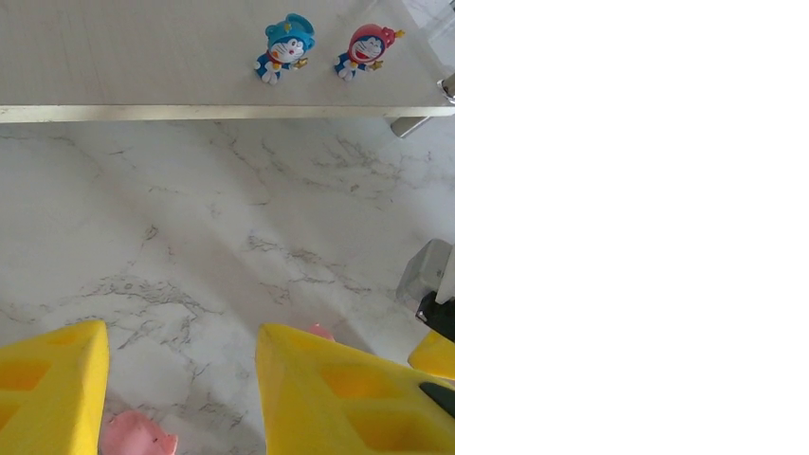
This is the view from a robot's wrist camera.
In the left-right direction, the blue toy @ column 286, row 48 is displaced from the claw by 70mm right.
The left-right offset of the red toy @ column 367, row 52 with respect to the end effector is 148mm right.
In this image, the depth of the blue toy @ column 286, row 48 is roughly 260mm.
